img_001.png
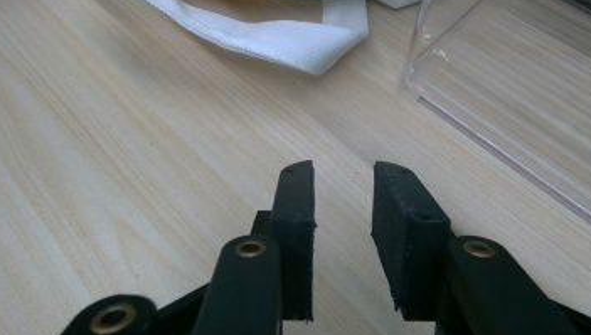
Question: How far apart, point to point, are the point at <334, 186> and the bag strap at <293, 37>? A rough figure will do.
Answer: 6 cm

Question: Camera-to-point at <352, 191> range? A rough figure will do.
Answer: 15 cm

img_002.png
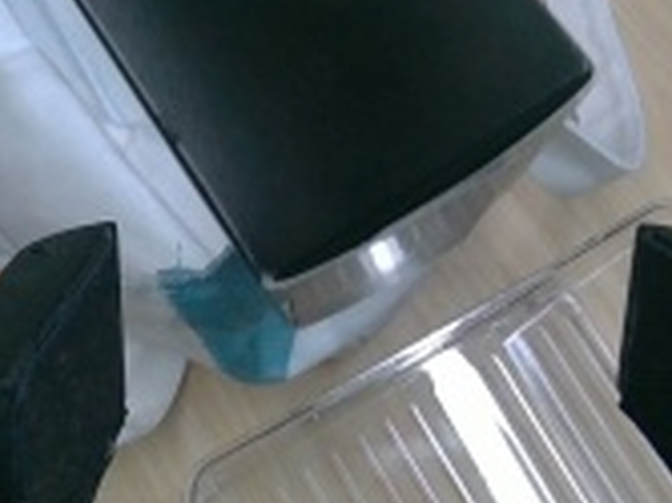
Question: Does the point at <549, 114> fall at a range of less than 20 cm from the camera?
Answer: yes

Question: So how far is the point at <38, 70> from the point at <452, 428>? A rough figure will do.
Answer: 18 cm

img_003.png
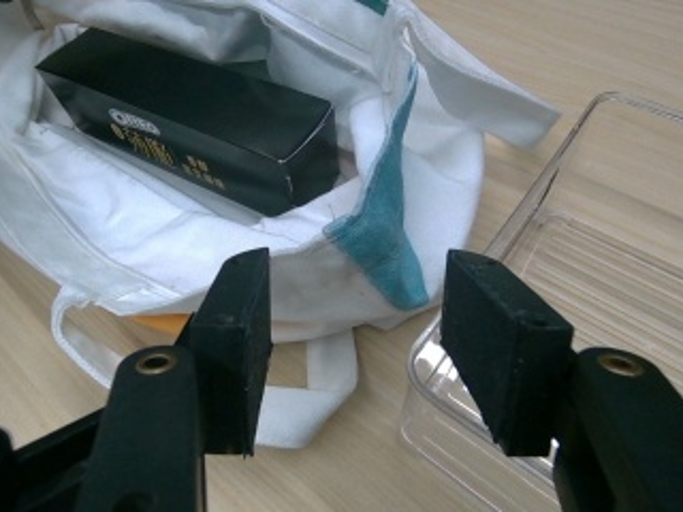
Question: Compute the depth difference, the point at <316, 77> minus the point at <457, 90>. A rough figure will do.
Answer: 4 cm

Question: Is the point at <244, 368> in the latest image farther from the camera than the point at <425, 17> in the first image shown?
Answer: no

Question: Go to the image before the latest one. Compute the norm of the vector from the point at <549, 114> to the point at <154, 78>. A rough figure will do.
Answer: 5 cm

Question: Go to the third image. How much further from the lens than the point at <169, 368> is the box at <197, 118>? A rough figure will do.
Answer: 17 cm

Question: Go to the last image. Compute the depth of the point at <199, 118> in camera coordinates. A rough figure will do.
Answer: 23 cm

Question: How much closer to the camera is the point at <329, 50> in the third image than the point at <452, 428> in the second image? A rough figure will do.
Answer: 6 cm

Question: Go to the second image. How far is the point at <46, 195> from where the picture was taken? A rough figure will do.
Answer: 26 cm

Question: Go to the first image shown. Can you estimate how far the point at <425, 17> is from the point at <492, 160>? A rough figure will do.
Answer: 8 cm

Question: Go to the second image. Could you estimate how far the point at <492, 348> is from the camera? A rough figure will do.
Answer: 30 cm

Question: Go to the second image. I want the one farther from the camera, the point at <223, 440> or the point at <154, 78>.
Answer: the point at <223, 440>

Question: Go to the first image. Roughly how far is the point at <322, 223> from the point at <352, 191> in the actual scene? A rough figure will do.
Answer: 2 cm

